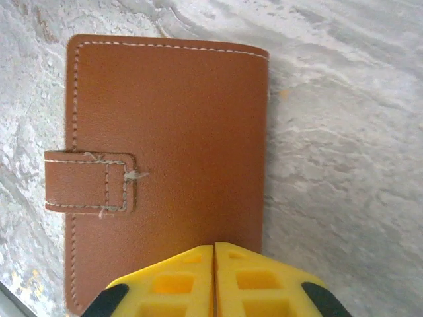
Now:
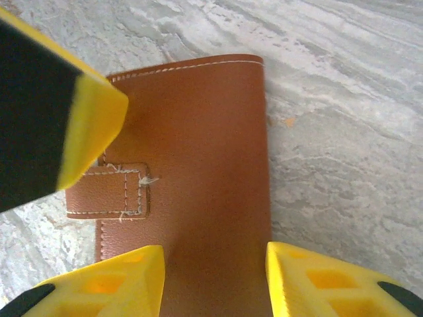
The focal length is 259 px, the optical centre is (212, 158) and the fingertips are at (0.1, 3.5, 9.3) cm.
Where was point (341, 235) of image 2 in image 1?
[335, 209]
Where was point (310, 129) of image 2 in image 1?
[305, 101]
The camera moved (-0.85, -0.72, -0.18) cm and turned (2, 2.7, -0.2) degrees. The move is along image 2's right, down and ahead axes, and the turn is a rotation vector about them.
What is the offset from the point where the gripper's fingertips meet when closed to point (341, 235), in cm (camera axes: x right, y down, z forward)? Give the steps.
Match in image 1: (335, 209)
Lens distortion: small
With the camera's turn undone = (335, 209) rotated by (-2, -2.7, 0.2) degrees = (321, 218)
Disparity in x = 321 − 341 = -20 px
Pixels from centre = 321 − 212 = 109 px
Depth = (focal length × move right − pixels from centre × move ahead) ÷ disparity = (259 × (-0.85) − 109 × (-0.18)) ÷ (-20) = (-220.15 − (-19.62)) ÷ (-20) = -200.53 ÷ (-20) = 10.0 cm
Right of the camera = (x − centre x) × depth ÷ focal length = (341 − 212) × 10.0 ÷ 259 = 5.0 cm
Down from the camera = (y − centre y) × depth ÷ focal length = (235 − 158) × 10.0 ÷ 259 = 3.0 cm
Offset = (right, down, depth) − fingertips = (5.0, 3.0, 10.0) − (0.1, 3.5, 9.3) = (4.9, -0.5, 0.7) cm
Is that point where the fingertips would close? maybe
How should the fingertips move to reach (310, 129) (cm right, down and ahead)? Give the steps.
Match in image 1: (305, 101)
Lens distortion: small
With the camera's turn undone = (305, 101) rotated by (-2, -2.7, 0.2) degrees = (291, 112)
Disparity in x = 291 − 310 = -19 px
Pixels from centre = 291 − 212 = 79 px
Depth = (focal length × move right − pixels from centre × move ahead) ÷ disparity = (259 × (-0.85) − 79 × (-0.18)) ÷ (-19) = (-220.15 − (-14.22)) ÷ (-19) = -205.93 ÷ (-19) = 10.8 cm
Right of the camera = (x − centre x) × depth ÷ focal length = (310 − 212) × 10.8 ÷ 259 = 4.1 cm
Down from the camera = (y − centre y) × depth ÷ focal length = (129 − 158) × 10.8 ÷ 259 = -1.2 cm
Offset = (right, down, depth) − fingertips = (4.1, -1.2, 10.8) − (0.1, 3.5, 9.3) = (4.0, -4.7, 1.5) cm
Is that point where the fingertips would close? no
